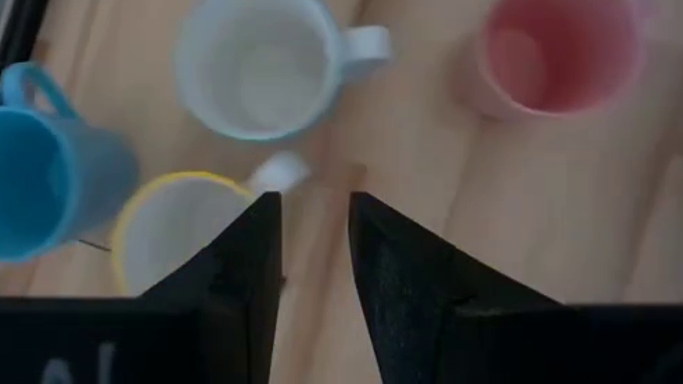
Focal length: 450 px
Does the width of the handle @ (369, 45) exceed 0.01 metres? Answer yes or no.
Yes.
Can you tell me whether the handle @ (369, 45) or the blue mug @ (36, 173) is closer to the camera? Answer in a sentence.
In the comparison between the handle @ (369, 45) and the blue mug @ (36, 173), the closer to the camera is the handle.
